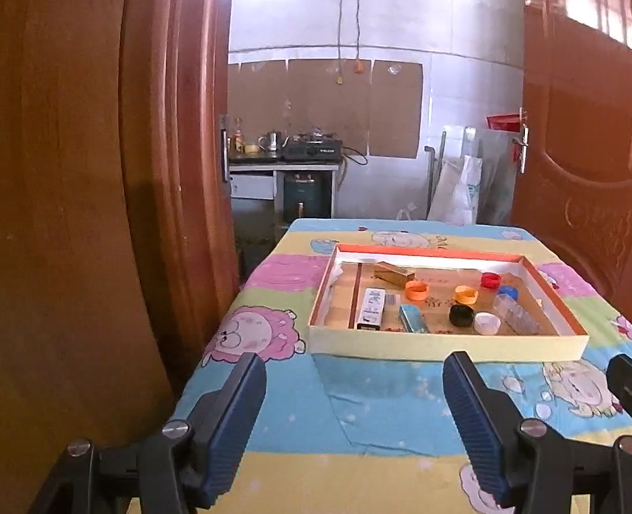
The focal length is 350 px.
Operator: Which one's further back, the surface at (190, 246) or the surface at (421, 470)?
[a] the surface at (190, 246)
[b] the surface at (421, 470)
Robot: [a]
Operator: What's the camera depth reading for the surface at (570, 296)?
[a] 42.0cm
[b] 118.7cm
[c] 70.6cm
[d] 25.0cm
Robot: [a]
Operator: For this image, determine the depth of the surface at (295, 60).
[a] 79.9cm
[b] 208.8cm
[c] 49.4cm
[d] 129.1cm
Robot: [b]
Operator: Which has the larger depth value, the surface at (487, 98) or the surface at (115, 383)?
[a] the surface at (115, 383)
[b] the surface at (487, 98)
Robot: [b]
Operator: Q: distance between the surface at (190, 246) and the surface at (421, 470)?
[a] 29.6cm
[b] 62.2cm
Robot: [a]
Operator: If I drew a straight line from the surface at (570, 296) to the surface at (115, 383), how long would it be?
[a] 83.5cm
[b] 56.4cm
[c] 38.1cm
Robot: [b]
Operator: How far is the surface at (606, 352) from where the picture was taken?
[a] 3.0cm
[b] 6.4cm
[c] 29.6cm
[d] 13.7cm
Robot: [c]
